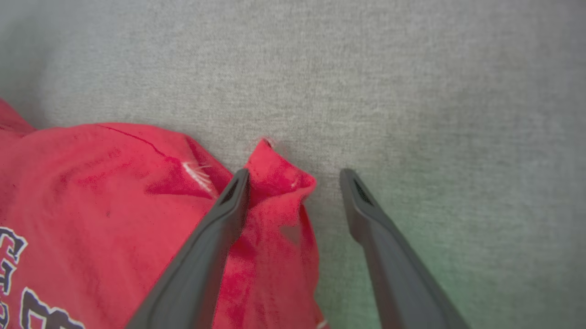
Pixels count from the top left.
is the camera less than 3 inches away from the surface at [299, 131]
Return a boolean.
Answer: False
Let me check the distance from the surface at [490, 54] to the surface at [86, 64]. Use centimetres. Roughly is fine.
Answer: 26 centimetres
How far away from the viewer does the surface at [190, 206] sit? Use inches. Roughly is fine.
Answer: 4 inches
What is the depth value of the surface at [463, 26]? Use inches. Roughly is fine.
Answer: 4 inches
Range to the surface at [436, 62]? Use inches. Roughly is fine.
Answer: 4 inches
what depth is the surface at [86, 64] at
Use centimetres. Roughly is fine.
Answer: 17 centimetres
